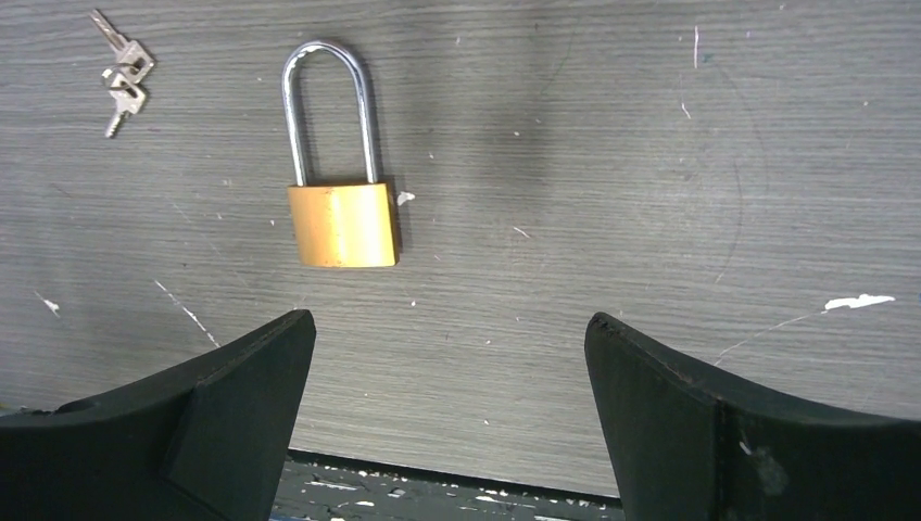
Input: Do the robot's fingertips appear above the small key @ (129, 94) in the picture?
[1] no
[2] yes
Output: 1
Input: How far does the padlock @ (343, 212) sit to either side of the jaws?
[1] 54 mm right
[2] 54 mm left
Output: 2
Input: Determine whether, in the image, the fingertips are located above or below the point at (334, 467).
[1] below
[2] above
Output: 2
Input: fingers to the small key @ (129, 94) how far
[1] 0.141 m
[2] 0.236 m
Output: 2
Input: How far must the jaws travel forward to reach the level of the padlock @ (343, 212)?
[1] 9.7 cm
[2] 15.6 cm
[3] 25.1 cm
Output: 1
